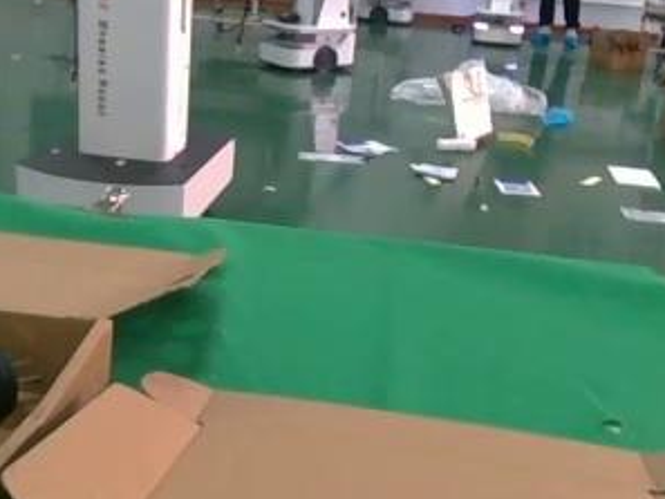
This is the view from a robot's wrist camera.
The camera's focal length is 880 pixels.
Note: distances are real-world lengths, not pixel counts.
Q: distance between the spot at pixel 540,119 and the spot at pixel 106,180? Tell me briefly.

Roughly 3.00 m in a straight line.

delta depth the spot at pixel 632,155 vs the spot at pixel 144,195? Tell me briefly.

The spot at pixel 632,155 is farther by 1.84 m.

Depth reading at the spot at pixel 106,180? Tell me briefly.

I'd estimate 2.42 m.

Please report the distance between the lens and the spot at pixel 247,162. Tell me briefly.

Approximately 3.67 m.

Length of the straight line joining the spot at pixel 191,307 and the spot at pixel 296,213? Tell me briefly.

About 2.52 m, straight-line.

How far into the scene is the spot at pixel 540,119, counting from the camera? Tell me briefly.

Close to 4.80 m.

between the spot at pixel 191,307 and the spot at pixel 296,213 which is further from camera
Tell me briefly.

I think the spot at pixel 296,213.

